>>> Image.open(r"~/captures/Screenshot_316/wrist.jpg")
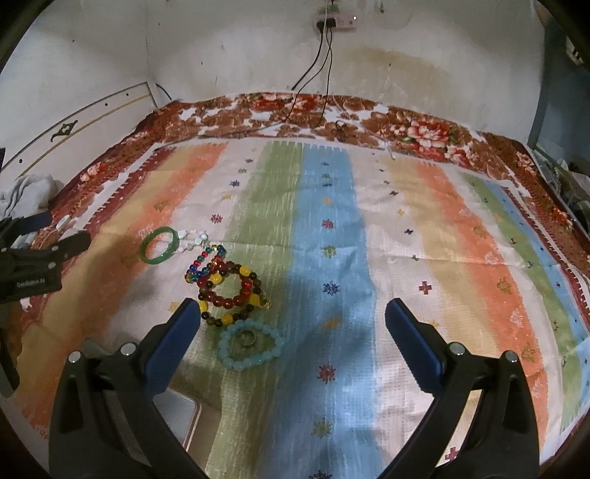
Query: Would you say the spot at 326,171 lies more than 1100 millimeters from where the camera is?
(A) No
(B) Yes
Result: A
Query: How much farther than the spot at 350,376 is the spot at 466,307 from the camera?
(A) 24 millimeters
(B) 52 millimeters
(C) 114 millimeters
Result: B
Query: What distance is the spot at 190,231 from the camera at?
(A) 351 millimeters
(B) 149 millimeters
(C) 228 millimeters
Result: A
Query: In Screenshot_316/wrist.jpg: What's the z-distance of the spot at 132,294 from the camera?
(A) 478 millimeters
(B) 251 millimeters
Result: B
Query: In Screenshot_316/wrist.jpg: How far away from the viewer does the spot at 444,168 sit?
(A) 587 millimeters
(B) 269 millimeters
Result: A
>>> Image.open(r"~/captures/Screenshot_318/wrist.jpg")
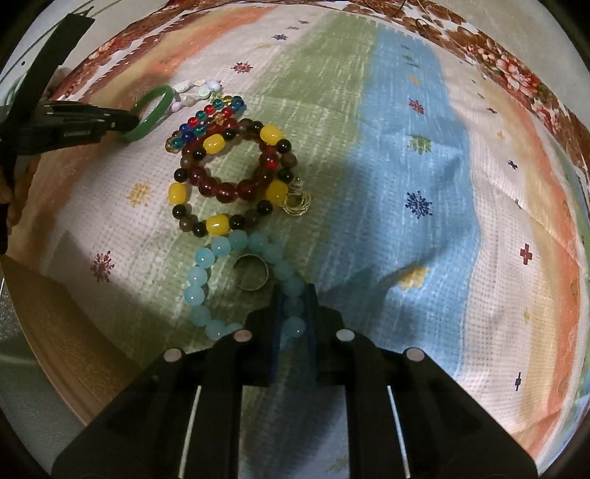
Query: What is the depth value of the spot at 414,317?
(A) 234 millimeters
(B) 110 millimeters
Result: B
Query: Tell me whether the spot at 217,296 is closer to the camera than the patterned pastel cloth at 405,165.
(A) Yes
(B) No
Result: A
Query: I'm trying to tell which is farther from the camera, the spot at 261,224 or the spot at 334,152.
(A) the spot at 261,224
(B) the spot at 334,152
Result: B
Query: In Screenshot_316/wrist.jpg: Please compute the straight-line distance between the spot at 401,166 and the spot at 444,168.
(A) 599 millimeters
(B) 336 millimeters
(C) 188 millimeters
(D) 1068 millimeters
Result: C
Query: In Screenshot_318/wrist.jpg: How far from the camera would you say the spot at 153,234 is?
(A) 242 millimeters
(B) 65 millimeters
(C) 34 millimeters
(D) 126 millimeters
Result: D
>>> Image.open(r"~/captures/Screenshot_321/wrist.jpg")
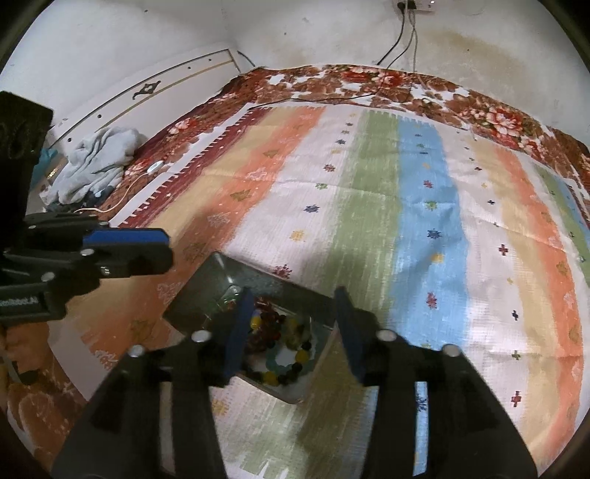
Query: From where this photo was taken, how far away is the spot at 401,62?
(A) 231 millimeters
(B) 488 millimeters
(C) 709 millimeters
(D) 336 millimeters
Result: C
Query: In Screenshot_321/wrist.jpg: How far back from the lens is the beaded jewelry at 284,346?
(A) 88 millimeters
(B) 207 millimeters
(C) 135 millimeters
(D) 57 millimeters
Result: B
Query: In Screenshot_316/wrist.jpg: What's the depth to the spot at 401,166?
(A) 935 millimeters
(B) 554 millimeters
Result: B
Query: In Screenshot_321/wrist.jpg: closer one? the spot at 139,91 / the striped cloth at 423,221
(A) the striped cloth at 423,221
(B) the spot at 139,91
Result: A
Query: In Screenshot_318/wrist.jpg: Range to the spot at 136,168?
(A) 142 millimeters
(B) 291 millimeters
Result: A
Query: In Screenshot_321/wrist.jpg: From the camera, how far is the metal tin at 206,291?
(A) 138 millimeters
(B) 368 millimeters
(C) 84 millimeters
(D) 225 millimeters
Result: D
